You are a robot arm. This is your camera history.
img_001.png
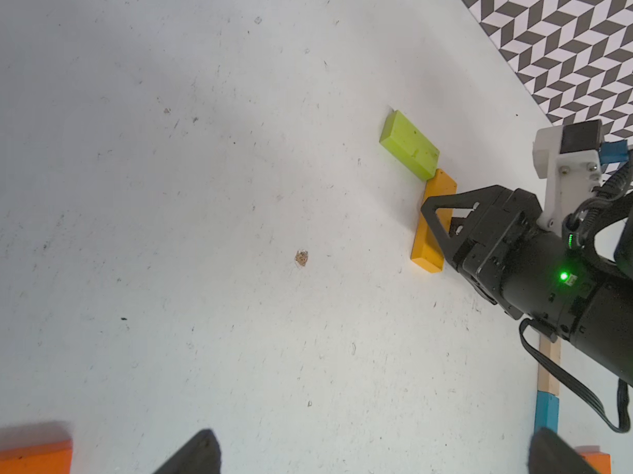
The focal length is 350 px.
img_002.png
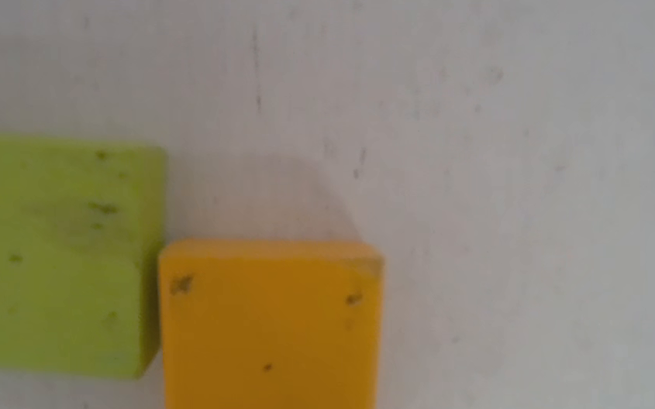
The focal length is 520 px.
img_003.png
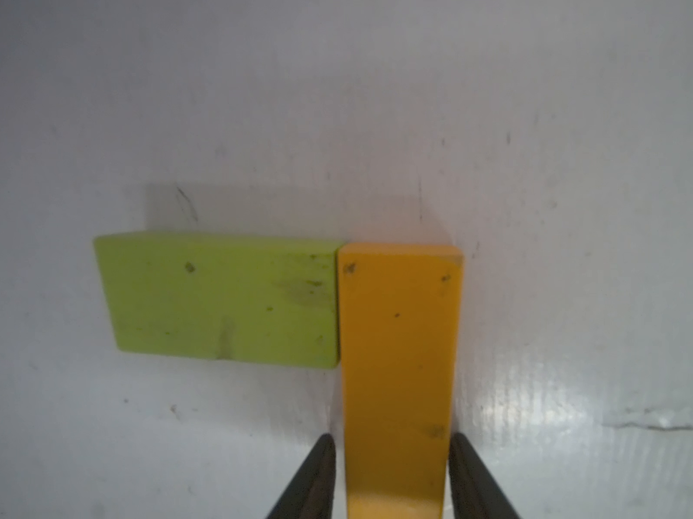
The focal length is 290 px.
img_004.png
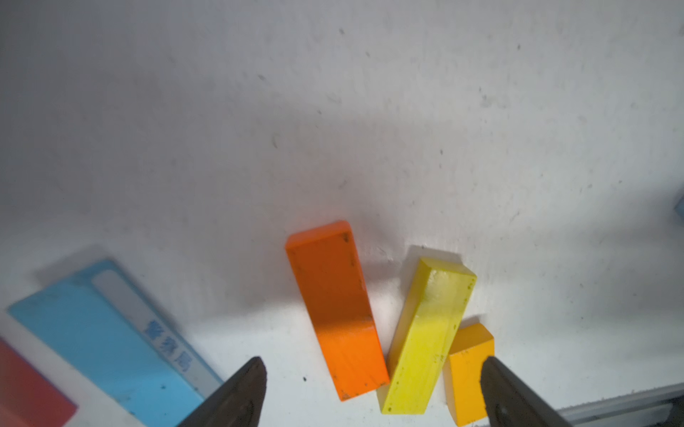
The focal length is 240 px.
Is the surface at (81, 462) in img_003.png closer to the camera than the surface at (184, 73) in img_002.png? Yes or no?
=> no
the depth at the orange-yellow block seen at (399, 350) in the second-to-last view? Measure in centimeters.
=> 6.6 cm
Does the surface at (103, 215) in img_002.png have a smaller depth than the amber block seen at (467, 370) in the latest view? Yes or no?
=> yes
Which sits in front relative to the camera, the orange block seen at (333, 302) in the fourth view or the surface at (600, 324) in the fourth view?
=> the orange block seen at (333, 302) in the fourth view
